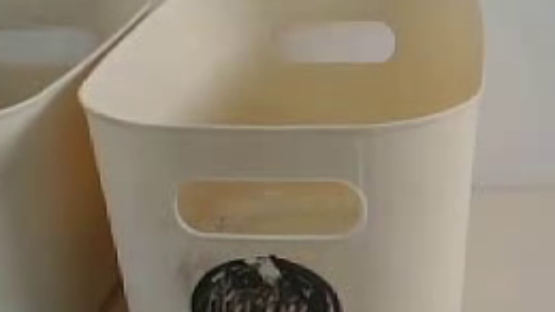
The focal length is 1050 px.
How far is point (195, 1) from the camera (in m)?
0.606
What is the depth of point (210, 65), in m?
0.624
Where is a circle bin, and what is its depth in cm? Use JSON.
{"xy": [267, 69], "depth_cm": 65.0}
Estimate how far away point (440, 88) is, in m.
0.609
